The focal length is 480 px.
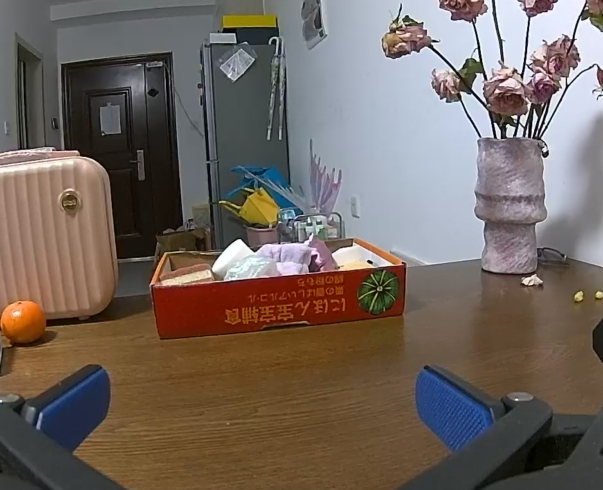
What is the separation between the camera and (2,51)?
8.799ft

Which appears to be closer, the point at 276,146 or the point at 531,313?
the point at 531,313

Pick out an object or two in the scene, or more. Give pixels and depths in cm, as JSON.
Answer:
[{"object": "red cardboard box", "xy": [277, 303], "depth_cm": 59.5}, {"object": "pale tissue pack", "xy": [251, 265], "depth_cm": 60.3}, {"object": "orange", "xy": [23, 323], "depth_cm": 54.1}, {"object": "pink case", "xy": [17, 239], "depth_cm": 59.0}]

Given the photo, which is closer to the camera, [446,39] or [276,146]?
[446,39]

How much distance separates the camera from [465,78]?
27.86 inches

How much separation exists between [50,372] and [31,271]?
7.86 inches

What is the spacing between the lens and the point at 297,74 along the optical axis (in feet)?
9.558

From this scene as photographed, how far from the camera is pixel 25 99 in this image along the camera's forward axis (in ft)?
11.573

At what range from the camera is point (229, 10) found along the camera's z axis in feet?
12.109

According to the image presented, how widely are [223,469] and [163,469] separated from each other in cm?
4.4

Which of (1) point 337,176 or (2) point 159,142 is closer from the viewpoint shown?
(1) point 337,176

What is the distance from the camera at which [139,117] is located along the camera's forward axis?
15.213 ft

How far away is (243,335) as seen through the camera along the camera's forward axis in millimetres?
584

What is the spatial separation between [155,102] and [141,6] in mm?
1024

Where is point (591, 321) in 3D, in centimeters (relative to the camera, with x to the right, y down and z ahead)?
(38.7, 9.9, 55.1)

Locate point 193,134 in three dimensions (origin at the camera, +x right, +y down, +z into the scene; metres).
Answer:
(-1.111, -1.154, 4.814)

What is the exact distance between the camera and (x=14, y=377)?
450mm

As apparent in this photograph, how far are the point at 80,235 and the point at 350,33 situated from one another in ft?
5.701
